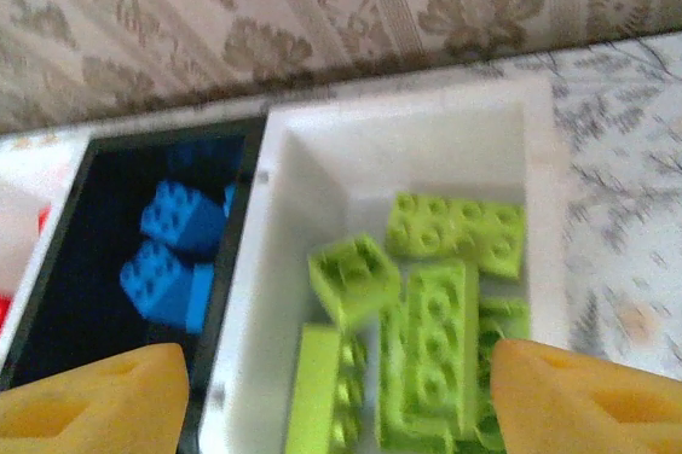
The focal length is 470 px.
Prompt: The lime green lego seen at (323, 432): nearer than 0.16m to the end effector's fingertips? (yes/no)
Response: Yes

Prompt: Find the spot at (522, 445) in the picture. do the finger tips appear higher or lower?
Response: Higher

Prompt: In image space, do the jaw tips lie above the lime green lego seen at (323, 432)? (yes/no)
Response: Yes

